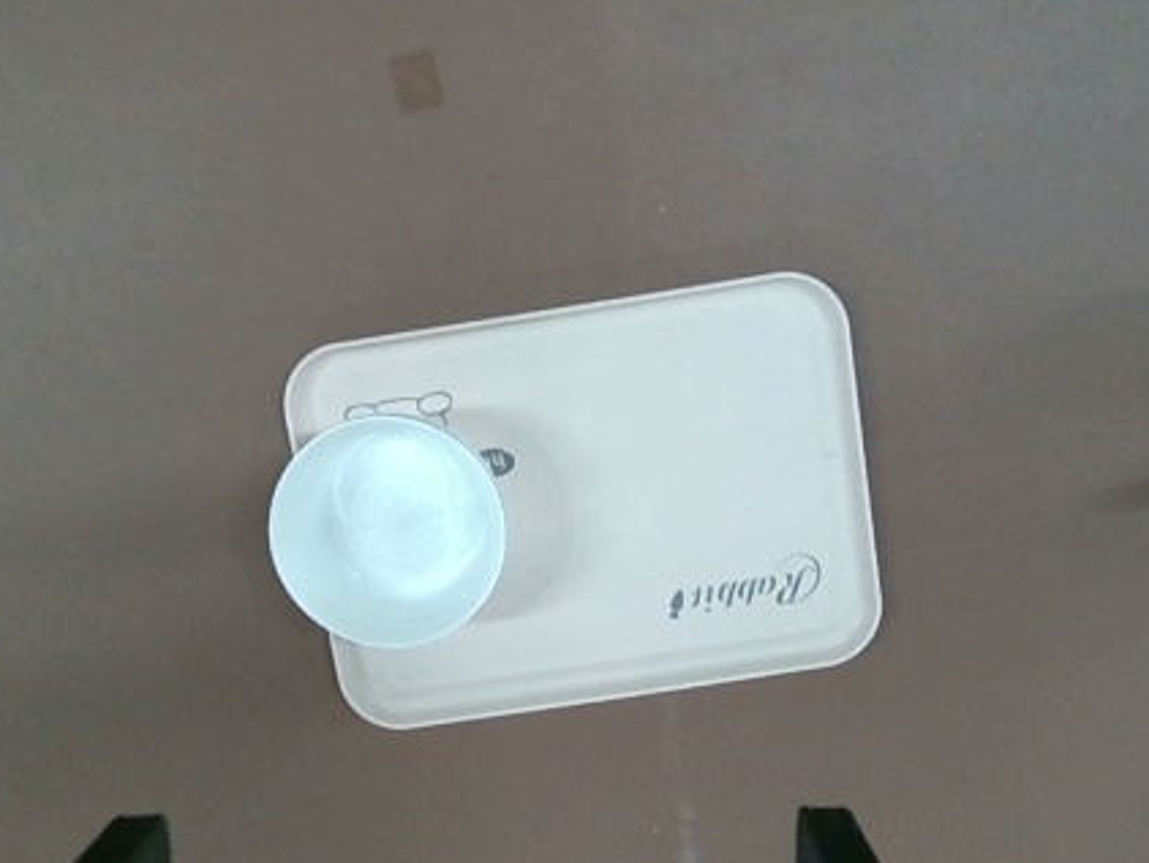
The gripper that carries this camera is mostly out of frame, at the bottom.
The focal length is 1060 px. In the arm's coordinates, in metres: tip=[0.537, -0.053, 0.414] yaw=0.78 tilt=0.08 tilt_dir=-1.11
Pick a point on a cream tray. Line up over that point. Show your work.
Cream tray: pixel (766, 420)
Going straight down, the gripper lands at: (557, 417)
Gap right in the image ≈ 0.114 m
Gap up in the image ≈ -0.003 m
Image right, in the arm's axes = (cos(yaw), sin(yaw)) = (cos(0.78), sin(0.78)) = (0.711, 0.703)
Image up, in the arm's axes = (-sin(yaw), cos(yaw)) = (-0.703, 0.711)
Move = gap right × image right + gap up × image up = 0.114 × (0.711, 0.703) + (-0.003) × (-0.703, 0.711) = (0.083, 0.078) m
New position = tip + move = (0.537, -0.053) + (0.083, 0.078) = (0.620, 0.025) m
Length of the move = √(0.083² + 0.078²) = 0.114 m
Already lined up (within 0.02 m)? 0.114 ≥ 0.02, so no
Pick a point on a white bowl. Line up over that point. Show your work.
White bowl: pixel (387, 537)
Going straight down, the gripper lands at: (557, 417)
Gap right in the image ≈ -0.092 m
Gap up in the image ≈ -0.062 m
Image right, in the arm's axes = (cos(yaw), sin(yaw)) = (cos(0.78), sin(0.78)) = (0.711, 0.703)
Image up, in the arm's axes = (-sin(yaw), cos(yaw)) = (-0.703, 0.711)
Move = gap right × image right + gap up × image up = -0.092 × (0.711, 0.703) + (-0.062) × (-0.703, 0.711) = (-0.022, -0.109) m
New position = tip + move = (0.537, -0.053) + (-0.022, -0.109) = (0.515, -0.162) m
Length of the move = √((-0.022)² + (-0.109)²) = 0.111 m
Already lined up (within 0.02 m)? 0.111 ≥ 0.02, so no
